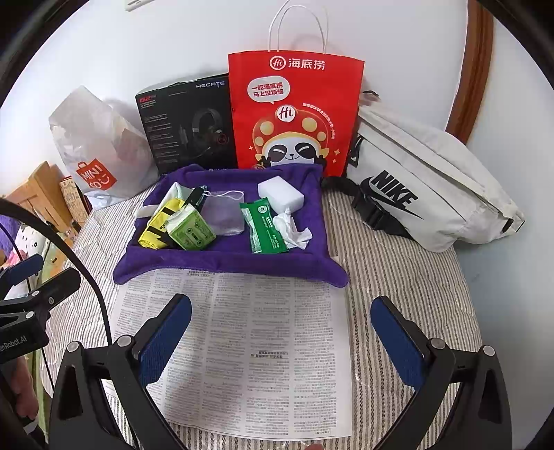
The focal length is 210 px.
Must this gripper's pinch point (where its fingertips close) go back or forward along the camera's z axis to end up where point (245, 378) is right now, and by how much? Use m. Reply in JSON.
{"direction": "forward", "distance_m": 0.091}

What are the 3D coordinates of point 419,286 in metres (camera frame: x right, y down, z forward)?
(0.236, 0.087, 0.301)

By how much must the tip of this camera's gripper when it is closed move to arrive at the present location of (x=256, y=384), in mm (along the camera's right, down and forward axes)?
(-33, 149, 86)

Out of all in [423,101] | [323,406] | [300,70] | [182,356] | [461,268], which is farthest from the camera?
[423,101]

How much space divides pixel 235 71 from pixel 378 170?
311 millimetres

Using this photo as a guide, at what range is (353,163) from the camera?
1.288ft

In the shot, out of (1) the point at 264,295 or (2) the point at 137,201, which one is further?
(2) the point at 137,201

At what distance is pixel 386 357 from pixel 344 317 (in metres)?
0.087

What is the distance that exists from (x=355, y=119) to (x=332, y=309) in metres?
0.327

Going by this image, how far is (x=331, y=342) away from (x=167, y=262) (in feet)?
0.898

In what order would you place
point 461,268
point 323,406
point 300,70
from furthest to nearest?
point 461,268 → point 300,70 → point 323,406

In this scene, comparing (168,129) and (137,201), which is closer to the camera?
(168,129)

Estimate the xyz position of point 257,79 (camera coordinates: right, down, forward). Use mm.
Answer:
(-41, -265, 289)

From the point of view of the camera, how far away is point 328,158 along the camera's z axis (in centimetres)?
40.3

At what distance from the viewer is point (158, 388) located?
0.197 meters

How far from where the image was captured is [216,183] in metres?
0.430

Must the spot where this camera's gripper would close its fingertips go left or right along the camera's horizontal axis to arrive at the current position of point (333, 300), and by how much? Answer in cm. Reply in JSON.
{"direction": "right", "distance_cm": 7.2}

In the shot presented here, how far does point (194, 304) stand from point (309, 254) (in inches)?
7.20

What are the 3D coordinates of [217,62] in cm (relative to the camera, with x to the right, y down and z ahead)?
(-13.3, -35.9, 32.0)

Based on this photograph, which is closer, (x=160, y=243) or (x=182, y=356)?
(x=182, y=356)

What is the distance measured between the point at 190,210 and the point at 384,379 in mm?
358

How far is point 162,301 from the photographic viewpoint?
0.927ft

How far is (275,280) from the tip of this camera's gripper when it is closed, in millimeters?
185

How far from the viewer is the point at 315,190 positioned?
0.385 meters

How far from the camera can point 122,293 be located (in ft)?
0.931

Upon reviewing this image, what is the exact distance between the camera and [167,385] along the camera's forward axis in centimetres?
20.2

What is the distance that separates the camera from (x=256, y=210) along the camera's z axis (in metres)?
0.377
